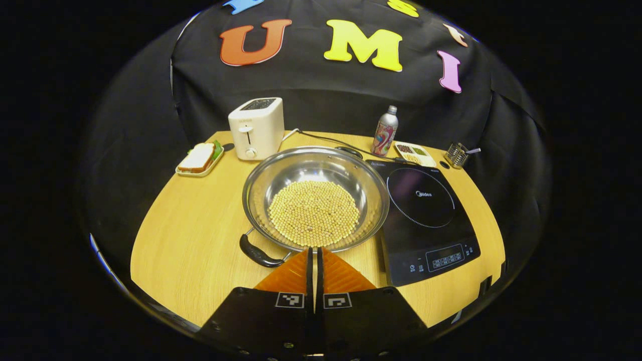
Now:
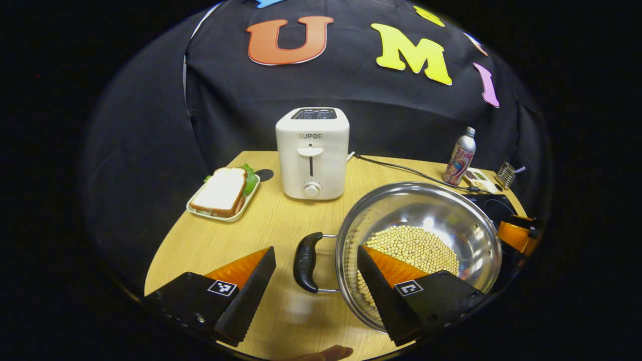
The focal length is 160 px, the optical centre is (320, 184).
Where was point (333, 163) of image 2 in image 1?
[262, 135]
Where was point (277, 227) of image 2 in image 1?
[230, 178]
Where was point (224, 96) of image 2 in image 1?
[203, 90]
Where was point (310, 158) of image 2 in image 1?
[247, 133]
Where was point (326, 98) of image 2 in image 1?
[280, 88]
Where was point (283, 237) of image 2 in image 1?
[233, 184]
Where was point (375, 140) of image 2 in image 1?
[320, 120]
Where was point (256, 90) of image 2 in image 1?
[226, 85]
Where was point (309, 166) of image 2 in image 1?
[247, 138]
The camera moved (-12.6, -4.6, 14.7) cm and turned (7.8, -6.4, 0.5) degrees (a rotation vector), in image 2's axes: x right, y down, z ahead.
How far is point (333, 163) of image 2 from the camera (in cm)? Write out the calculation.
Same point in image 1: (262, 135)
Lens distortion: too large to triangulate
Depth by eye ≈ 25.1 cm
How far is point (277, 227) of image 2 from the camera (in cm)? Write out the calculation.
Same point in image 1: (230, 178)
Lens distortion: too large to triangulate
Depth by eye ≈ 24.8 cm
